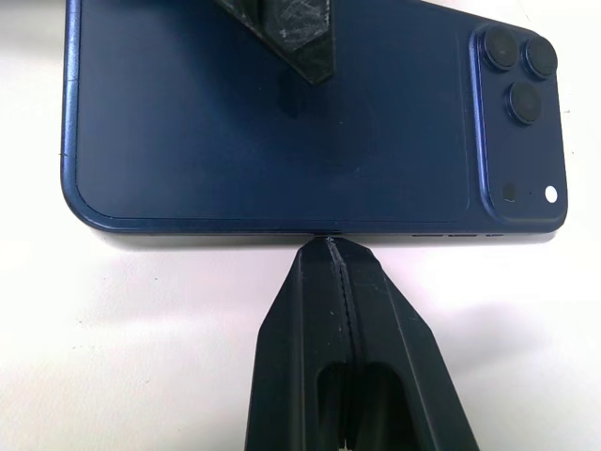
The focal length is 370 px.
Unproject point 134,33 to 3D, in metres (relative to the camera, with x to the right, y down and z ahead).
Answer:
(-0.038, -0.045, 0.086)

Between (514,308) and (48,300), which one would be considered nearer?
(48,300)

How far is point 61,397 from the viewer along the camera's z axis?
3.47 inches

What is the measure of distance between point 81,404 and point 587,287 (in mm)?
177

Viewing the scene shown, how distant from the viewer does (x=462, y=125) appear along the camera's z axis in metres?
0.119

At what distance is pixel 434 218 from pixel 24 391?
11.5 cm

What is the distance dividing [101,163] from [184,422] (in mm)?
67

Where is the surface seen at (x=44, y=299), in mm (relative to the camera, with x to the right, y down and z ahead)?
(-62, 18, 90)

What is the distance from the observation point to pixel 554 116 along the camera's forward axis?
13.6cm

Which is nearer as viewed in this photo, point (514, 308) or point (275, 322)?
point (275, 322)

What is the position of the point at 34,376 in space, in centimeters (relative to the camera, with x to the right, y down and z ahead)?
(-6.3, 3.6, 8.7)

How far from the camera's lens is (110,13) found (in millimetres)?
85

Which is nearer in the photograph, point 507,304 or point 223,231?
point 223,231

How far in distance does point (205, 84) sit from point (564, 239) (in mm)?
148

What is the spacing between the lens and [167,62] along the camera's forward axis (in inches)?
3.47

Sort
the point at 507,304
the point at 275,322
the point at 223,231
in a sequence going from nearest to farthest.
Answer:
the point at 275,322 < the point at 223,231 < the point at 507,304

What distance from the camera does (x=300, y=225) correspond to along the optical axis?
9.4cm

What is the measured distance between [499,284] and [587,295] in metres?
0.044

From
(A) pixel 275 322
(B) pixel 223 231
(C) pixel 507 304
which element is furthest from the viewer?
(C) pixel 507 304

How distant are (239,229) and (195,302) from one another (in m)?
0.025

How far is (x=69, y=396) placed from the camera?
0.089 metres

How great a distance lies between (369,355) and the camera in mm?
57

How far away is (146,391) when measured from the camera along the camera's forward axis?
9.3cm
